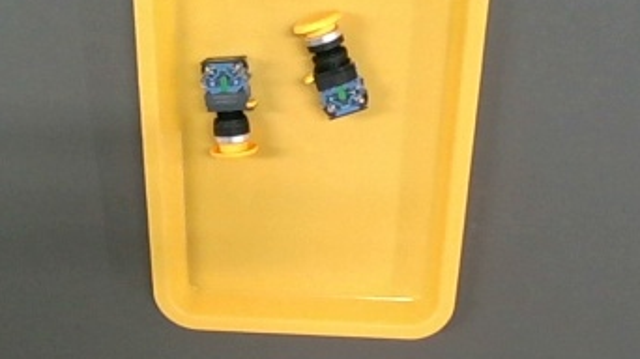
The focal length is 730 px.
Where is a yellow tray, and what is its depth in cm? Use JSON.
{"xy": [309, 270], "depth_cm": 66.0}
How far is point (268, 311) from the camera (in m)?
0.664
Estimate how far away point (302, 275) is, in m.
0.663
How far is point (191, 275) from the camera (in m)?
0.665
